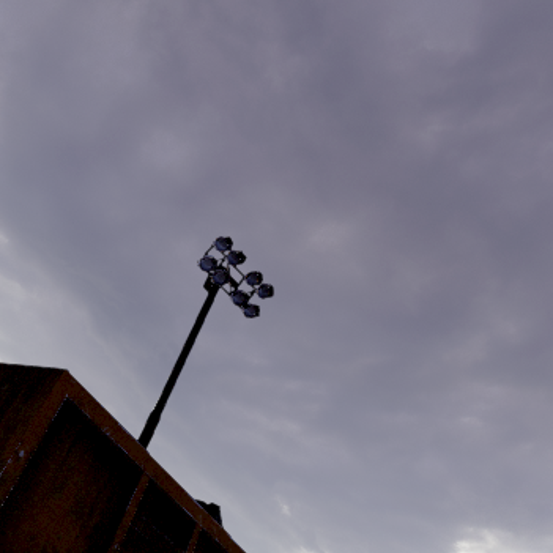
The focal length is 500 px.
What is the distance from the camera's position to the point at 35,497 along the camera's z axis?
8.03 feet

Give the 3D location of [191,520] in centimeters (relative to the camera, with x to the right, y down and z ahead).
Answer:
(-64, 181, 366)

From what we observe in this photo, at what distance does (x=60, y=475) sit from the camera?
2603mm

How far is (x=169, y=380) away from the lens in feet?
46.6

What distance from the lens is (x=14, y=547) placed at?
2.32 metres

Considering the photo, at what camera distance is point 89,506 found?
278 centimetres

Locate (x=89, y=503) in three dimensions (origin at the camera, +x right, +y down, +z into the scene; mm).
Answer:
(-1094, 1326, 2782)

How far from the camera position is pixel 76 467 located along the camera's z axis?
2709mm

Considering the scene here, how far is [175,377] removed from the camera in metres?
14.3

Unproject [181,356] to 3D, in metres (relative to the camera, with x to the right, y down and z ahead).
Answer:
(-2.87, 2.41, 14.73)

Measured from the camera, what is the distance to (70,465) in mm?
2667

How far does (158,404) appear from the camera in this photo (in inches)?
539
